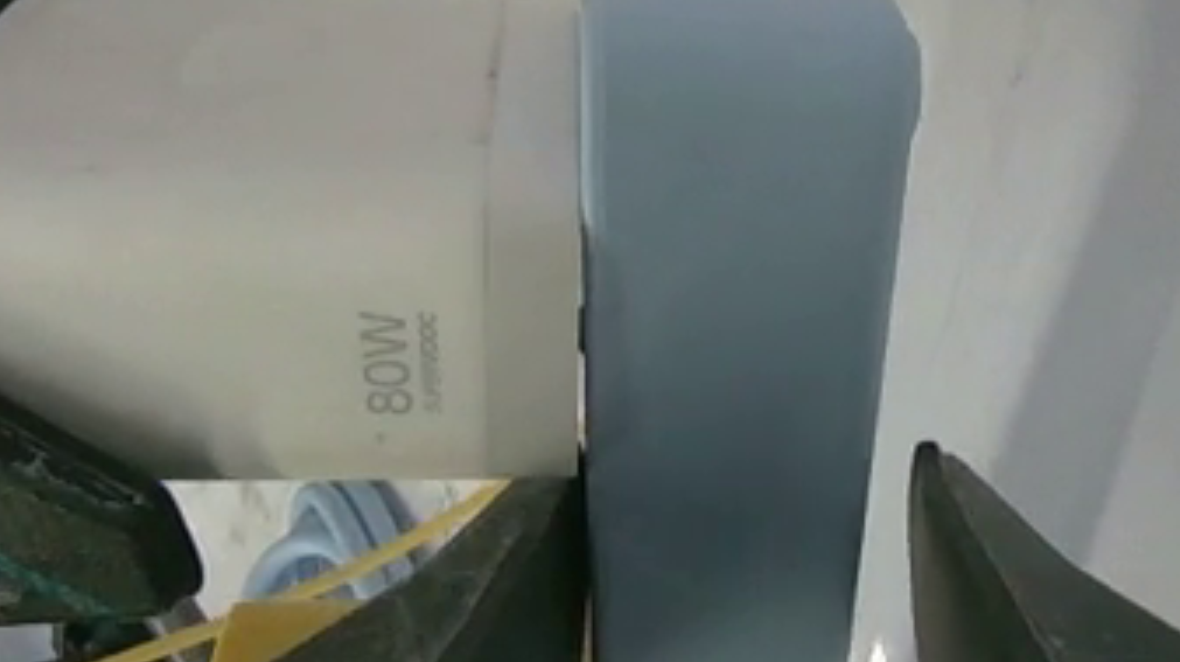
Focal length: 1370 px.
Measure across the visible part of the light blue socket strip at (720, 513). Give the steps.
True span ≈ 2.4 cm
Edge pixels: (590, 513), (863, 513)
Span in the image = 863 - 590 = 273 px
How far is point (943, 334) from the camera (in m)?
0.211
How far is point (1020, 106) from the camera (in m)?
0.196
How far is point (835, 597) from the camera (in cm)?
12.7
